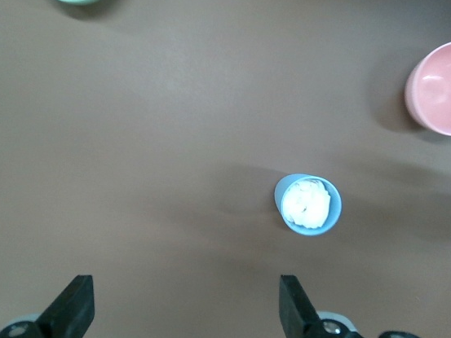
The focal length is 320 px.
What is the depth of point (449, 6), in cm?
48.3
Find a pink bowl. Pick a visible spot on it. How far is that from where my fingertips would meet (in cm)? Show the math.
Where the fingertips would meet: pixel (187, 281), depth: about 16.4 cm
Pink bowl: pixel (435, 85), depth: about 47.9 cm
Forward = object depth - fingertip depth = 47.9 - 16.4 = 31.5 cm
Right of the fingertips: about 36.0 cm
Down from the fingertips: about -17.9 cm
Distance = sqrt(forward^2 + right^2 + down^2) = sqrt(31.5^2 + 36.0^2 + (-17.9)^2) = 51.1 cm
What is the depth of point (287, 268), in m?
0.525
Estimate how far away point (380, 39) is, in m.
0.489
